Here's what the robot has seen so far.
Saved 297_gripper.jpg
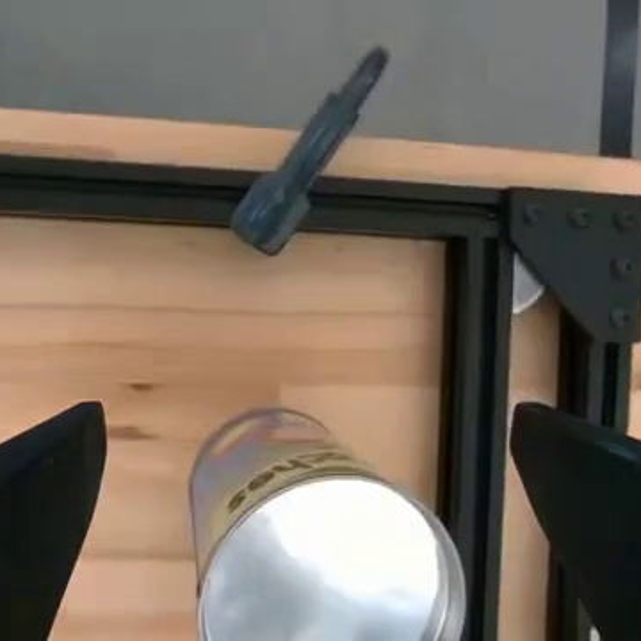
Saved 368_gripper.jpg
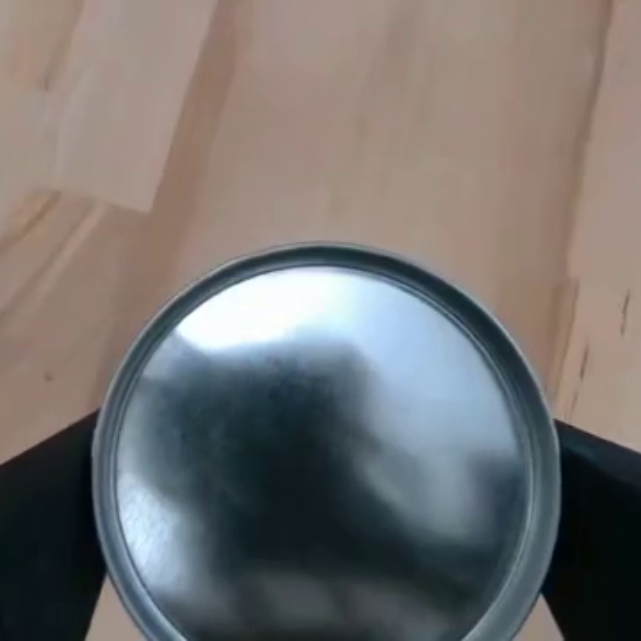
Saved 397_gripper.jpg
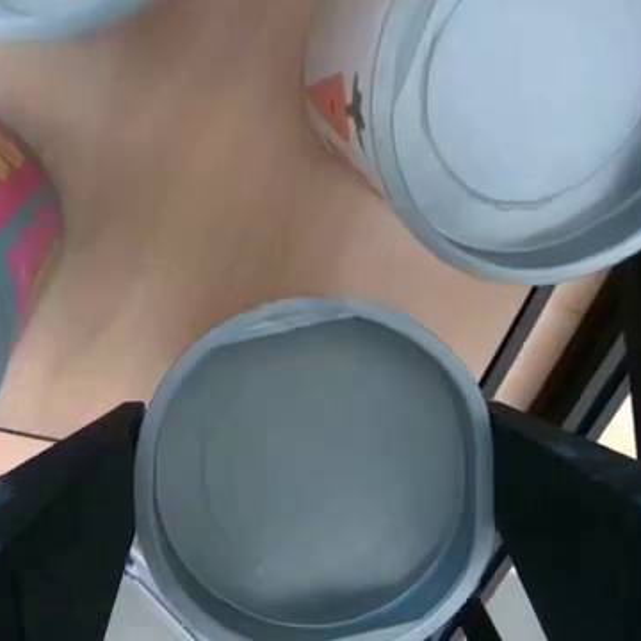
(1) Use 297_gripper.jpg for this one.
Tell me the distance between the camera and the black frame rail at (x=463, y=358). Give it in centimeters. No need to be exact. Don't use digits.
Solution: twenty-five centimetres
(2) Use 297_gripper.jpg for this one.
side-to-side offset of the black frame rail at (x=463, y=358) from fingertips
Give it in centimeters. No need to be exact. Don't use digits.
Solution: right by eight centimetres
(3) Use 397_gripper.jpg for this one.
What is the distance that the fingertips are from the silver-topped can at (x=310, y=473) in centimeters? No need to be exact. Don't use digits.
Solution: one centimetre
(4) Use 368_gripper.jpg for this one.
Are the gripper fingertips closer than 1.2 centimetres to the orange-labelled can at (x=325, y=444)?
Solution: no
